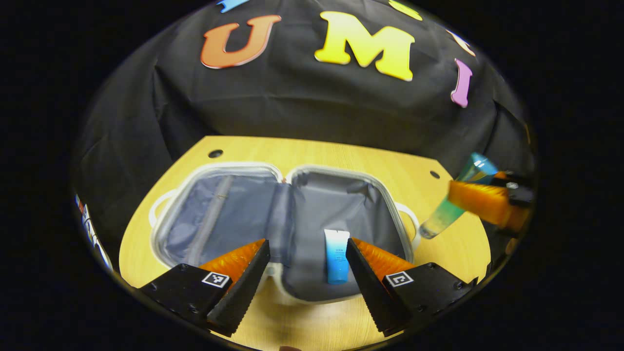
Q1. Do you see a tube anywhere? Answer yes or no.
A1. Yes

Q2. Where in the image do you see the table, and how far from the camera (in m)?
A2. x=341, y=156, 0.512 meters

